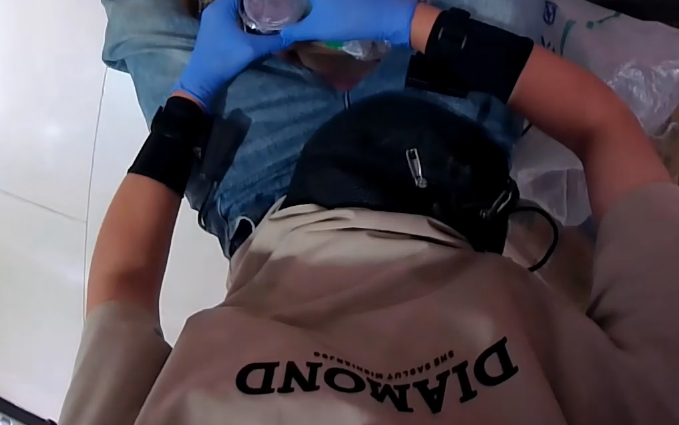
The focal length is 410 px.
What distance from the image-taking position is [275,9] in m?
0.452

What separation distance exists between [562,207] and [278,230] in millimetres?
423

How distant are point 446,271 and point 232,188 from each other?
26.4cm

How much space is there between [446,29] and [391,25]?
0.179ft

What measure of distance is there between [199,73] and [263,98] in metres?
0.086

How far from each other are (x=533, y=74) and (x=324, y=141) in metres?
0.219

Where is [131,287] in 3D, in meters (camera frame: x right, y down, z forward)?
(-0.198, 0.078, 0.361)

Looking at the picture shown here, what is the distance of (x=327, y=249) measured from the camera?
1.241 ft

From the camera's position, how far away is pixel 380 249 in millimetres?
360

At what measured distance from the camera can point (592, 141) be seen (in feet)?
1.051

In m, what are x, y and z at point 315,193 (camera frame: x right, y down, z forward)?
(-0.023, -0.019, 0.398)

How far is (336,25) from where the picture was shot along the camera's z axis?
38.7cm

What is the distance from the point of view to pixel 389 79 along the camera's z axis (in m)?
0.480

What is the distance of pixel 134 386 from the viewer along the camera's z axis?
25.3cm

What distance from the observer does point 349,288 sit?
1.168 ft

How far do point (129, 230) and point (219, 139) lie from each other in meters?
0.150

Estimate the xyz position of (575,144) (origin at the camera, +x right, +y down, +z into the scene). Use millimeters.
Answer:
(238, -58, 358)

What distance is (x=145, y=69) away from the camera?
496 mm
